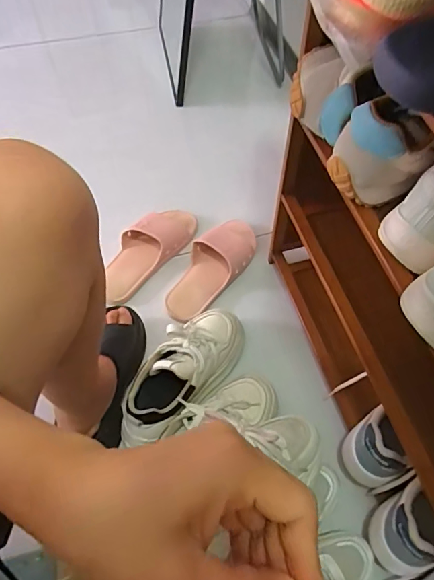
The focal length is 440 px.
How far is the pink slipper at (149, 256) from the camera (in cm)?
82.5
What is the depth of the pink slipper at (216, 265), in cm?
81.9
